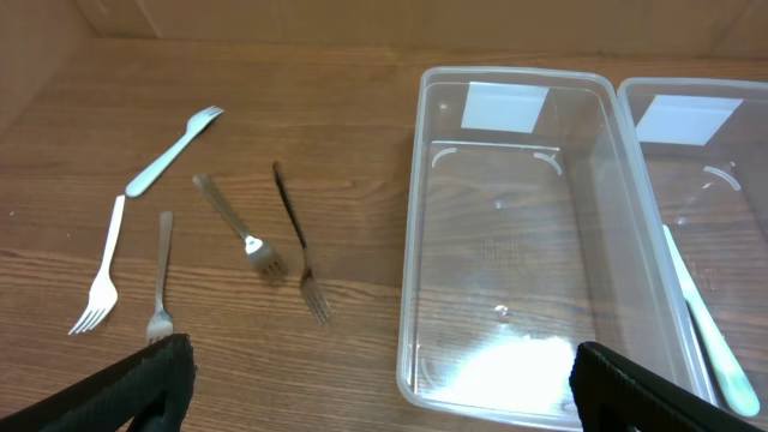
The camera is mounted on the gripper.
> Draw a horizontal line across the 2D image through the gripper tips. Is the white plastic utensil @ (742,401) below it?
Yep.
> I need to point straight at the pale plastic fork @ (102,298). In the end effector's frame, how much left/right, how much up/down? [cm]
Left by 27.5 cm, down by 16.4 cm.
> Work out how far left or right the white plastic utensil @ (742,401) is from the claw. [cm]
Right by 28.7 cm.
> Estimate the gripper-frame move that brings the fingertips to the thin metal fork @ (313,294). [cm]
Left by 6.8 cm, down by 15.9 cm, forward by 23.2 cm.
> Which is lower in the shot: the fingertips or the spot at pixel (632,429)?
The spot at pixel (632,429).
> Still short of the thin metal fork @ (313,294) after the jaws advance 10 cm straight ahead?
Yep.
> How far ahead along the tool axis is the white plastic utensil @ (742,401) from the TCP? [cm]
14.4 cm.
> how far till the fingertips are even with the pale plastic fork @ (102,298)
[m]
0.231 m.
